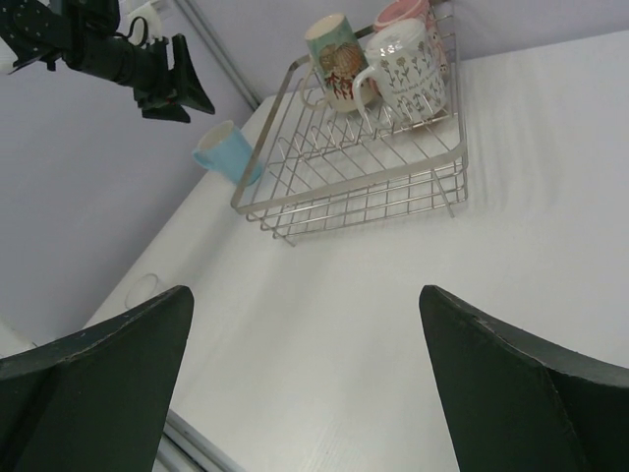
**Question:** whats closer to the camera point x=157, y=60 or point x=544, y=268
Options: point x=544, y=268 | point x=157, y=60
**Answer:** point x=544, y=268

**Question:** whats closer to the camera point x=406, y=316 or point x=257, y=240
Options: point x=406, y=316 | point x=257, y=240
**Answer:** point x=406, y=316

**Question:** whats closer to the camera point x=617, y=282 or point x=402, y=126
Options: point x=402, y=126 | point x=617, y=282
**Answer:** point x=617, y=282

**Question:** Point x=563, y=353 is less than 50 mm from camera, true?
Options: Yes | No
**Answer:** No

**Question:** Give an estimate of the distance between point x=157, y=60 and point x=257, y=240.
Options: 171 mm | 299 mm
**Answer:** 299 mm

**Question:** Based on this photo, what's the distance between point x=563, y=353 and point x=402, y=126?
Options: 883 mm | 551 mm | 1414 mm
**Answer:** 551 mm

